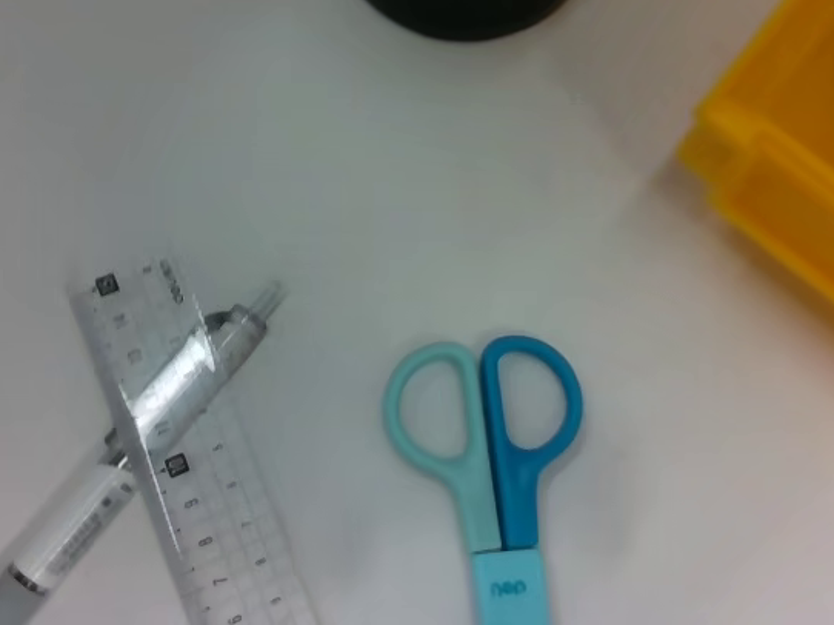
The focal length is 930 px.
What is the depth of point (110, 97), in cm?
27.1
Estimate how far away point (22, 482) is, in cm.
24.0
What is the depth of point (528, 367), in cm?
25.6
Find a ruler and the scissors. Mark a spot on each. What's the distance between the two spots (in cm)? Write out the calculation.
Ruler: pixel (220, 531), depth: about 23.7 cm
Scissors: pixel (493, 477), depth: about 24.5 cm
Difference across the image: about 7.1 cm
Depth difference = 24.5 - 23.7 = 0.8 cm
Distance = sqrt(difference across the image^2 + depth difference^2) = sqrt(7.1^2 + 0.8^2) = 7.1 cm
